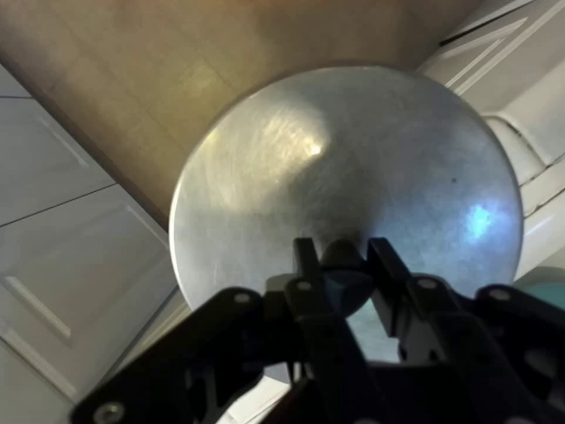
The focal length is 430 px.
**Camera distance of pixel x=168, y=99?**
about 1.189 metres

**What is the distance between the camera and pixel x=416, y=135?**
about 0.170 metres

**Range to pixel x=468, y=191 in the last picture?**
about 0.173 metres

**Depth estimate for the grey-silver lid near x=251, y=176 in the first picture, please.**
about 0.174 metres

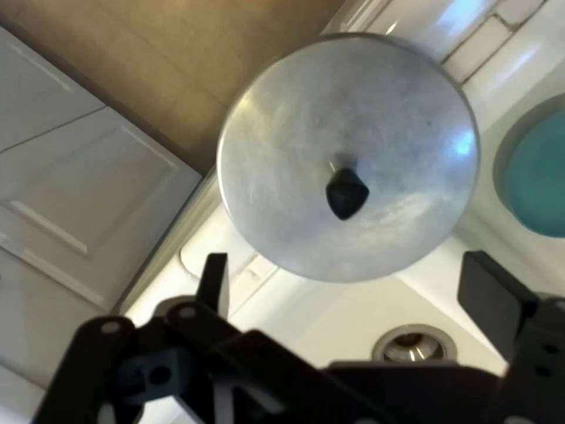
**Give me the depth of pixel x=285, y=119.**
about 0.226 metres

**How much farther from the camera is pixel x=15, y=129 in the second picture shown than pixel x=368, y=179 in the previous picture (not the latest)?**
0.591 metres

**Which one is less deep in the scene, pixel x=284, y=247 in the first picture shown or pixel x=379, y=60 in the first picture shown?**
pixel x=284, y=247 in the first picture shown

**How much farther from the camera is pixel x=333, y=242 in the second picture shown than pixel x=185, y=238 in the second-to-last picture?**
0.074 metres

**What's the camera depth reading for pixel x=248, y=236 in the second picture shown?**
about 0.255 metres

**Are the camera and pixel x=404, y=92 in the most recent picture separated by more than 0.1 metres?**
yes

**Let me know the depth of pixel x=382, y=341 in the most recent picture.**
about 0.585 metres

